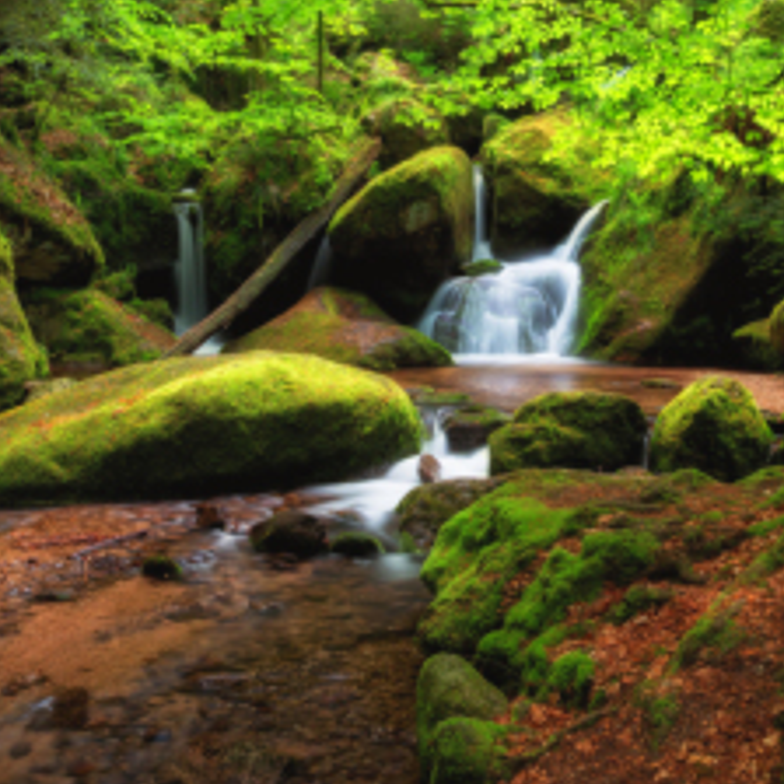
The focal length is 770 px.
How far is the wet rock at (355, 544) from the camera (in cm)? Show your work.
Edge pixels: (328, 543), (382, 543)
Physical size ≈ 38.9 cm
Size in pixels = 382 − 328 = 54 px
Distance = focal length × physical size / size in pixels = 770 × 38.9 / 54 = 554.7 cm
